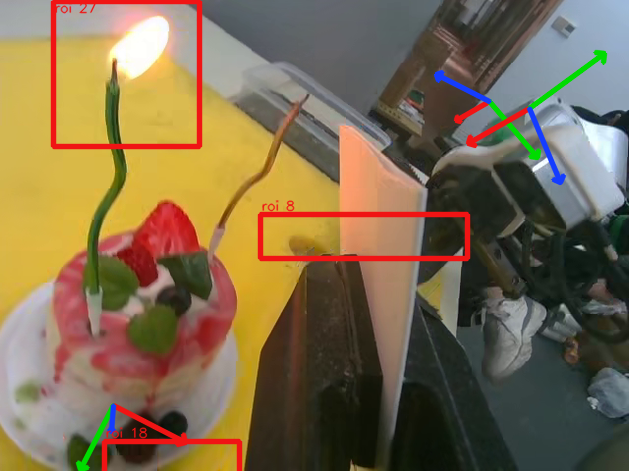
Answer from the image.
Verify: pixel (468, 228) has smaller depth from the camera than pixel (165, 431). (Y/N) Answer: N.
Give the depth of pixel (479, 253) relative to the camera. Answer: 24.5 centimeters.
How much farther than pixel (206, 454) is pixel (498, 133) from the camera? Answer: 4.0 centimeters.
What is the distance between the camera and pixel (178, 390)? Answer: 20.0 centimeters.
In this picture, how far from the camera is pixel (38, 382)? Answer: 17.5 centimeters.
